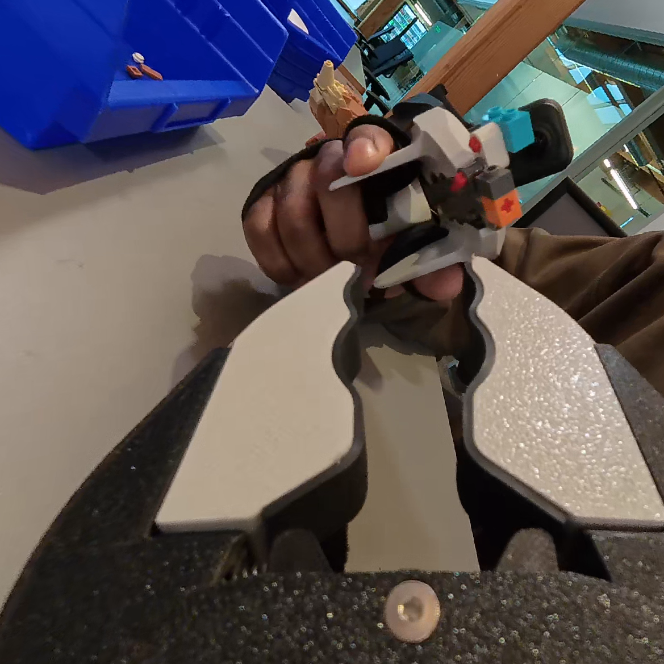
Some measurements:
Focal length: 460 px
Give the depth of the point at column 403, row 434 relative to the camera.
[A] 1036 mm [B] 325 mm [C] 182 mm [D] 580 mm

[B] 325 mm

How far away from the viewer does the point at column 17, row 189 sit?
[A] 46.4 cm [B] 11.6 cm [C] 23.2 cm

[C] 23.2 cm

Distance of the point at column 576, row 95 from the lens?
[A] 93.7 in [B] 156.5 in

[B] 156.5 in

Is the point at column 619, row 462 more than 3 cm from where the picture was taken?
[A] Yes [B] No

[A] Yes

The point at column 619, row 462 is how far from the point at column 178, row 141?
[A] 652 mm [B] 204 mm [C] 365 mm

[C] 365 mm

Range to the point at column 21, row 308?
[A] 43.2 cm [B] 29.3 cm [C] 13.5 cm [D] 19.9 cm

[D] 19.9 cm

